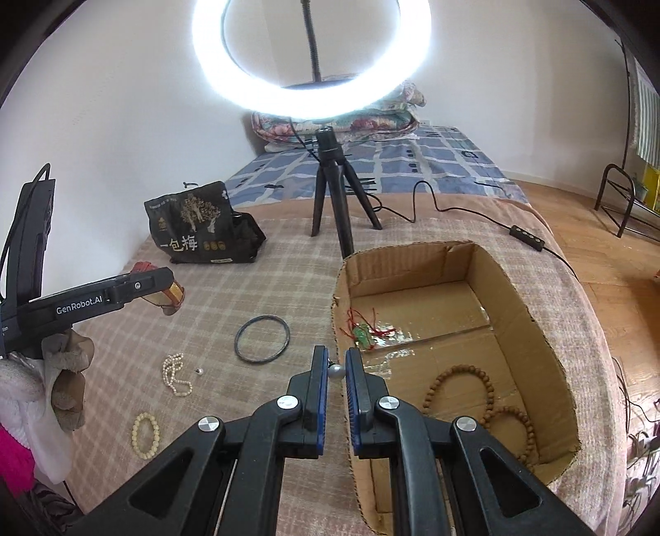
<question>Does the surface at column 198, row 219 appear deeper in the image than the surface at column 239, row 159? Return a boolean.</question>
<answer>false</answer>
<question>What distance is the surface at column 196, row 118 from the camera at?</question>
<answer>0.672m</answer>
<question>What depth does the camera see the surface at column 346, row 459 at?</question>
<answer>0.182m</answer>
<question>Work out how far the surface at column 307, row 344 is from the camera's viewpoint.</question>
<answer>0.279m</answer>
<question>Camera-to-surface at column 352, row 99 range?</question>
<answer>0.224m</answer>
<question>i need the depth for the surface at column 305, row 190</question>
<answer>0.623m</answer>
